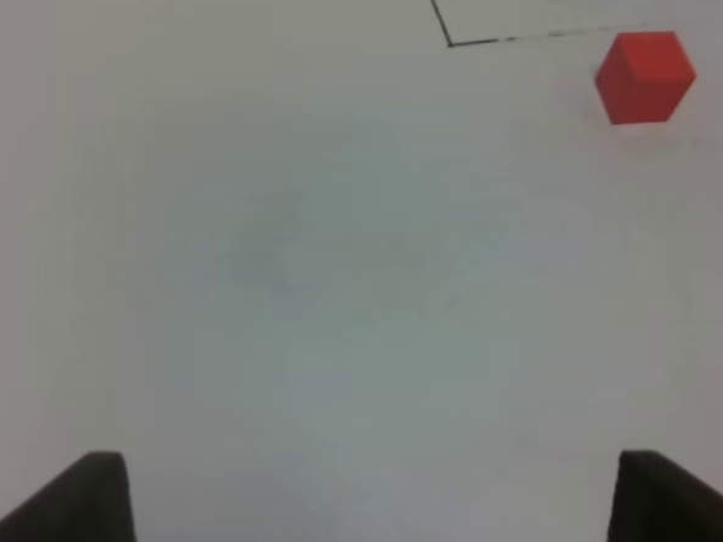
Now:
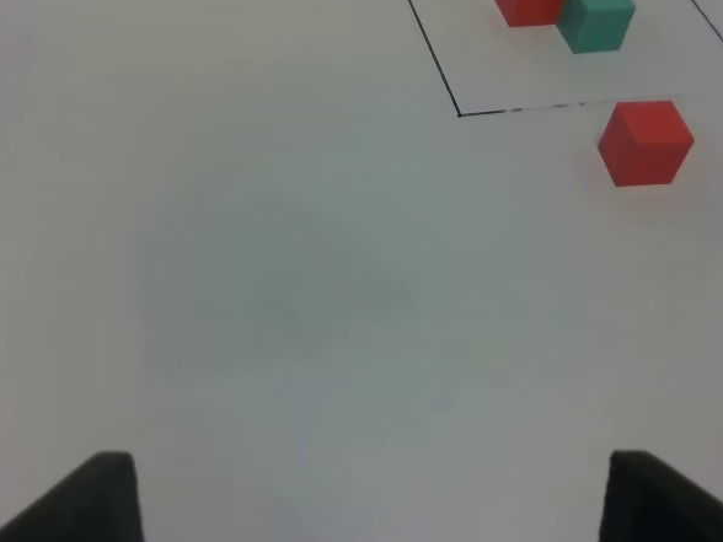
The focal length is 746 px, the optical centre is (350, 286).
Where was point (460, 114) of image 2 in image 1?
[451, 44]
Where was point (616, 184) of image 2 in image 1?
[612, 122]
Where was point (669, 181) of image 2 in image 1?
[667, 118]
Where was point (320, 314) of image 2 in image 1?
[304, 265]
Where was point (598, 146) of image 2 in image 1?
[594, 79]
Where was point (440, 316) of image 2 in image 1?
[429, 267]
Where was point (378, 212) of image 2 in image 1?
[364, 153]
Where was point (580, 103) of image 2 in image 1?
[578, 31]
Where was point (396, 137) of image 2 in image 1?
[383, 69]
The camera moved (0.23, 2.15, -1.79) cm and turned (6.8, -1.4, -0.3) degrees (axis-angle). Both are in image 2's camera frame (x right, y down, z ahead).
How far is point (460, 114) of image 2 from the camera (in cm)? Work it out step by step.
Match in image 1: (451, 44)
Lens distortion: small
Without the rotation = (451, 44) rotated by (-6.8, 1.4, 0.3) degrees = (467, 139)
Parallax in y = 139 - 114 = 25 px
Pixels from centre = 139 - 286 = -147 px
Depth = (focal length · move down - pixels from centre · move ahead) / parallax = (746 · 2.15 - (-147) · (-1.79)) / 25 = (1603.9 - 263.13) / 25 = 1340.77 / 25 = 53.6 cm
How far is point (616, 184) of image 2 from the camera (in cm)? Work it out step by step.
Match in image 1: (612, 122)
Lens distortion: small
Without the rotation = (612, 122) rotated by (-6.8, 1.4, 0.3) degrees = (628, 213)
Parallax in y = 213 - 184 = 29 px
Pixels from centre = 213 - 286 = -73 px
Depth = (focal length · move down - pixels from centre · move ahead) / parallax = (746 · 2.15 - (-73) · (-1.79)) / 29 = (1603.9 - 130.67) / 29 = 1473.23 / 29 = 50.8 cm
